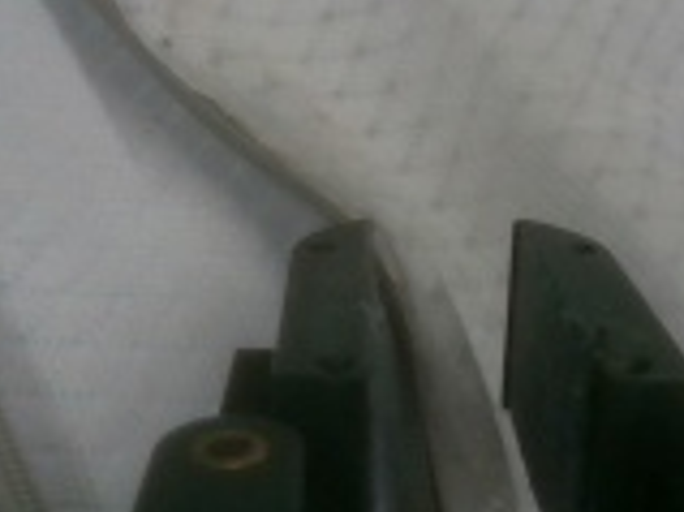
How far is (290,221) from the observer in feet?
0.42

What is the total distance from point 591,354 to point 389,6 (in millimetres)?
77

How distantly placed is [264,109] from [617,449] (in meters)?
0.07

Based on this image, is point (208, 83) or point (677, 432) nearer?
point (677, 432)

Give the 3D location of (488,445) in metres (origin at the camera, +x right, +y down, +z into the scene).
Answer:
(0.017, 0.022, 0.109)

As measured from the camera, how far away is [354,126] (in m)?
0.12

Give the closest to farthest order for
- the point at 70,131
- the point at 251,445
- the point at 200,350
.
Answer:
the point at 251,445 < the point at 200,350 < the point at 70,131

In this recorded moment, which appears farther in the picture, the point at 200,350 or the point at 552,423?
the point at 200,350

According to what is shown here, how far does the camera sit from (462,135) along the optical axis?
0.406 ft

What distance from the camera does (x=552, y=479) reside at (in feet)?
0.28

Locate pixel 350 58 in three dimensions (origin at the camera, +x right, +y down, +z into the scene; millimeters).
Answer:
(1, -27, 125)

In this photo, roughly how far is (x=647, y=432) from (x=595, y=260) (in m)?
0.02

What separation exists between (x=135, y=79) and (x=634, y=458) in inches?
3.29

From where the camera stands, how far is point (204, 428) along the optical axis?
7.5cm

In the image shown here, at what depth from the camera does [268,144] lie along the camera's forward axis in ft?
0.40

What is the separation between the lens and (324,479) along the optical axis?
79 mm

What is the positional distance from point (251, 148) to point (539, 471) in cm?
5.8

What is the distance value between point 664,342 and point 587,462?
0.01 metres

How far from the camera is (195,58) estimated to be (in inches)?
4.81

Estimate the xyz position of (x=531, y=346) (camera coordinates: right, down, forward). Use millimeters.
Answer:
(19, 9, 93)

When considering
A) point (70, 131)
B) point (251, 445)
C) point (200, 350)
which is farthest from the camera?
point (70, 131)

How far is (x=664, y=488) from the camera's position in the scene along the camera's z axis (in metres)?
0.08
